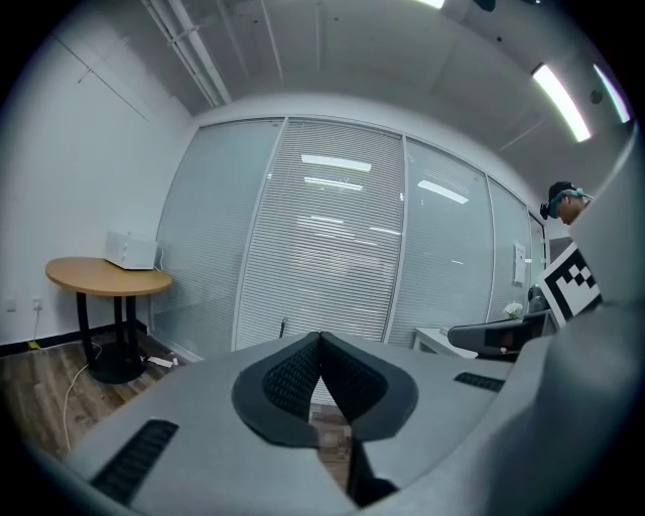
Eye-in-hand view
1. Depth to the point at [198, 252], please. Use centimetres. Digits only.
90.5
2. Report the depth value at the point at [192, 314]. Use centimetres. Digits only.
85.8
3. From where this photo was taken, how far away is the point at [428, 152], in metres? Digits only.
0.940
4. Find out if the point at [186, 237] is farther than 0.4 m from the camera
Yep
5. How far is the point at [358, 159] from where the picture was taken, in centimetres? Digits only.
95.7
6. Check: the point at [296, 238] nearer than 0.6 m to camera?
Nope
